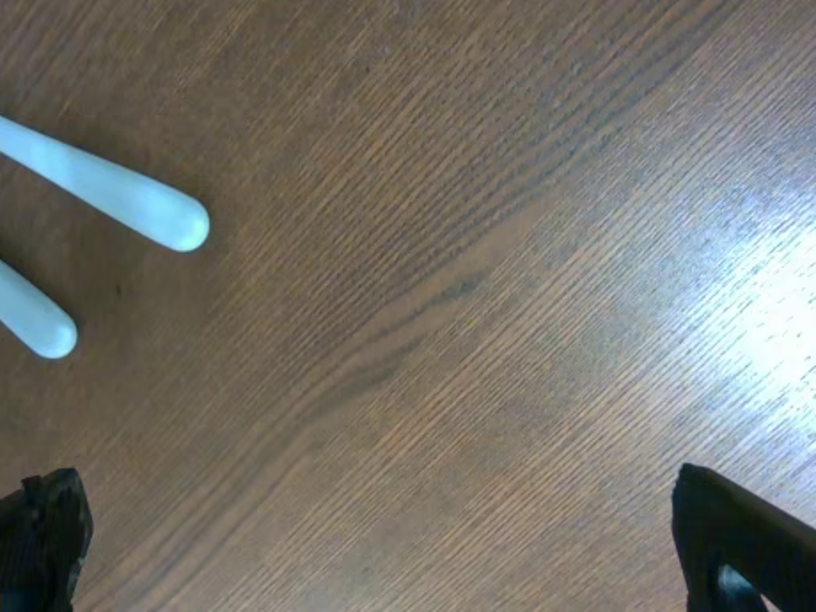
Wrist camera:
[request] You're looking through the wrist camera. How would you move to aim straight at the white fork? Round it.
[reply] left: 3 inches, up: 0 inches
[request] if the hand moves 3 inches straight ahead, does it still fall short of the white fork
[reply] yes
